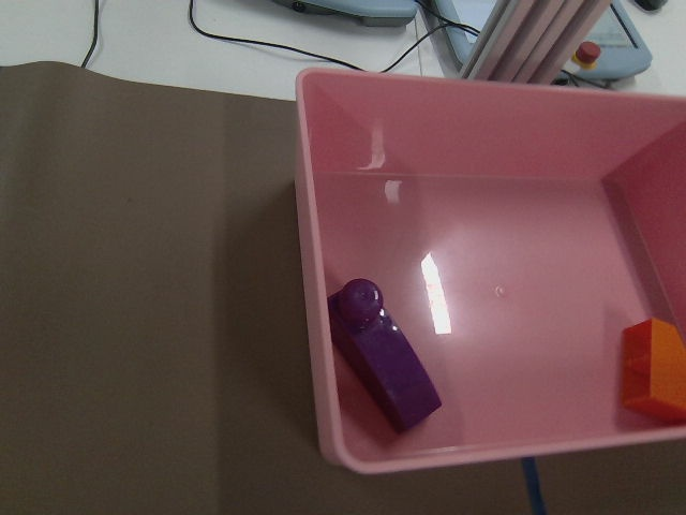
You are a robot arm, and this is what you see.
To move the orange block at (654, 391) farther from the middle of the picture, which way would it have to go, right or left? right
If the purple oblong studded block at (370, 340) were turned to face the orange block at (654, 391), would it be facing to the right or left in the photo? right
